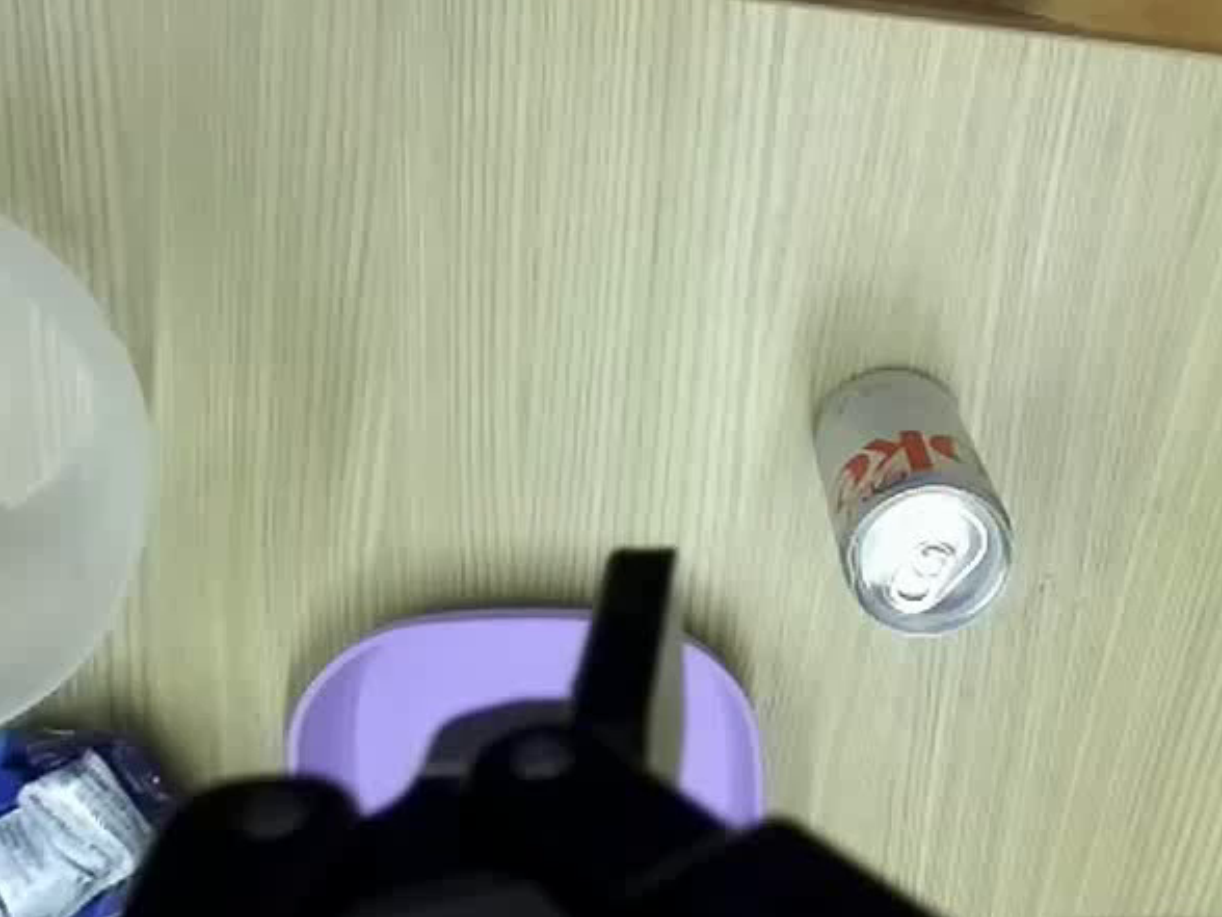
Calculate the distance from the purple plate at (435, 668) to the silver cola can at (917, 512). [inches] Answer in a sentence. The purple plate at (435, 668) and the silver cola can at (917, 512) sit about 9.2 inches from each other.
What's the actual width across the silver cola can? [inches] Answer in a sentence. The physical width of the silver cola can comes out to 2.0 inches.
depth from camera for the silver cola can
[inches] Answer in a sentence. From where the picture was taken, the silver cola can is about 18.8 inches away.
